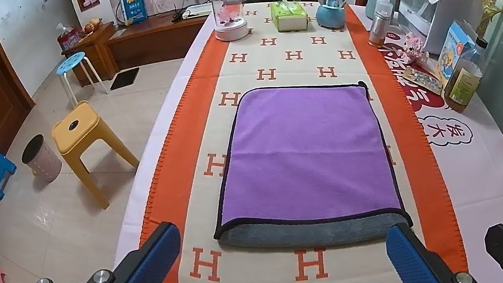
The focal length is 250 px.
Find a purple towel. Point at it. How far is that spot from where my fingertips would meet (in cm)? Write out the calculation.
Where the fingertips would meet: pixel (280, 219), depth ~ 13.1 cm
Purple towel: pixel (307, 160), depth ~ 42.0 cm
Ahead = object depth - fingertip depth = 42.0 - 13.1 = 28.9 cm
Right of the fingertips ~ 4.6 cm
Down from the fingertips ~ -2.4 cm
Total distance = sqrt(ahead**2 + right**2 + down**2) = sqrt(28.9**2 + 4.6**2 + (-2.4)**2) = 29.4 cm
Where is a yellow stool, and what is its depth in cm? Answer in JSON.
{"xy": [82, 126], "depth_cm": 93.3}
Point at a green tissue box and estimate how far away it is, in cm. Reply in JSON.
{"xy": [290, 17], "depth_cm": 68.1}
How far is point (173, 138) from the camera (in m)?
0.461
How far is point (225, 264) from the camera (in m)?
0.320
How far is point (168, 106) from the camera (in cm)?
52.1
